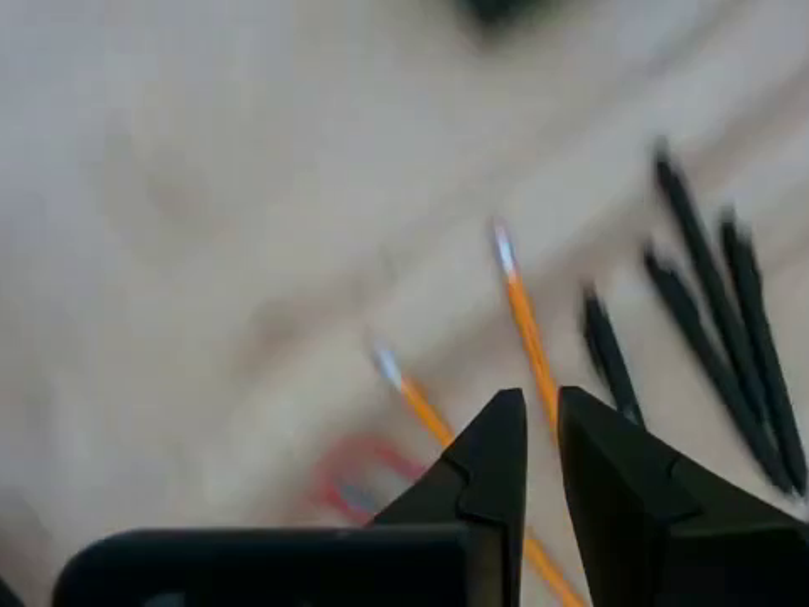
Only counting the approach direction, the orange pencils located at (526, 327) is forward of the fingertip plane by 14.0 cm.
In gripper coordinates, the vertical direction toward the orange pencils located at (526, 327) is down.
